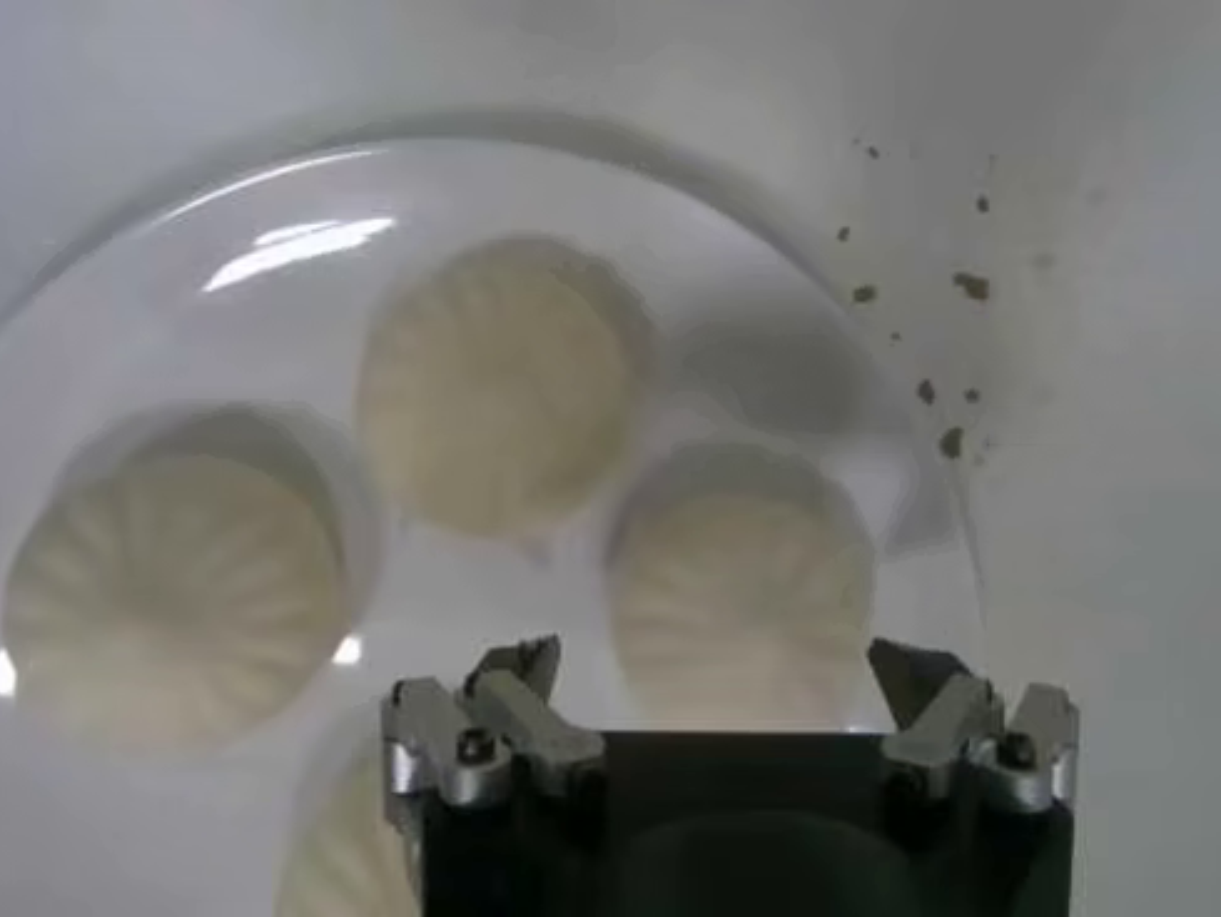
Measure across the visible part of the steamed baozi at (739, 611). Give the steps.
Actual span: about 8.5 cm
Edge pixels: (614, 611), (868, 611)
Apparent span = 868 - 614 = 254 px
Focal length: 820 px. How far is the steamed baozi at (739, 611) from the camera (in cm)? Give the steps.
Depth = focal length * actual span / apparent span = 820 * 8.5 / 254 = 27.4 cm
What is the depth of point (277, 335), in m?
0.237
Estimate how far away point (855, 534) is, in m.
0.271
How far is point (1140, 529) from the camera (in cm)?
30.1
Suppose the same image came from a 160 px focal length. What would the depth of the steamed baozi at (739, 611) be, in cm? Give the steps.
Depth = focal length * actual span / apparent span = 160 * 8.5 / 254 = 5.4 cm
